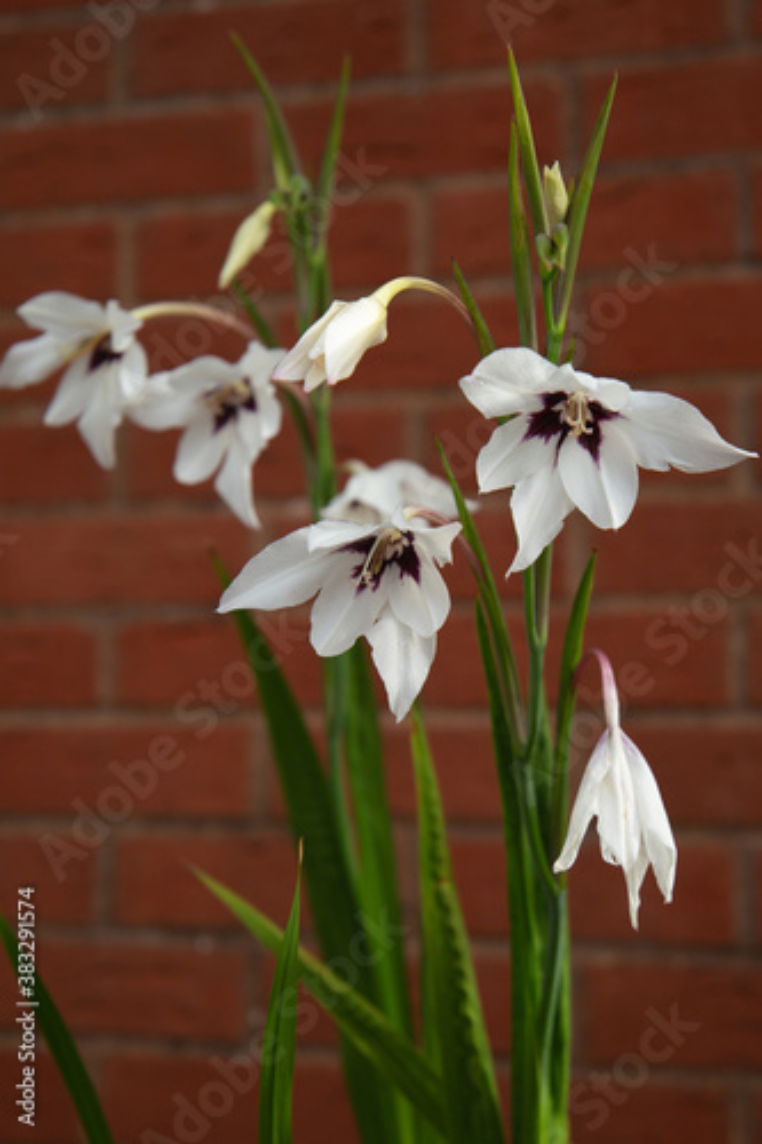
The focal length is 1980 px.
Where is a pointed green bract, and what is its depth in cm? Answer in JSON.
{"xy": [582, 207], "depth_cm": 74.8}
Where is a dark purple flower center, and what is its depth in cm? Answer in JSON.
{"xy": [568, 419], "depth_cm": 71.8}
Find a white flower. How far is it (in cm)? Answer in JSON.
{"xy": [580, 442], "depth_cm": 71.6}
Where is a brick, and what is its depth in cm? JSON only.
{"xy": [609, 223], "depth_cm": 121.3}
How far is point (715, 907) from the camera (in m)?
1.192
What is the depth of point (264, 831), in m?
1.264
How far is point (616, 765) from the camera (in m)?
0.722
